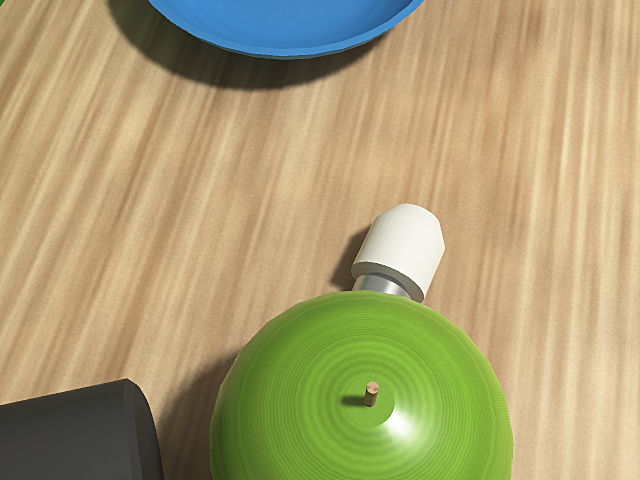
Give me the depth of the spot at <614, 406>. 9.6 inches
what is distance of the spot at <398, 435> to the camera 6.8 inches
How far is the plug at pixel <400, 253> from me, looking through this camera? 9.5 inches
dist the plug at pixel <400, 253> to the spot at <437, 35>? 4.3 inches
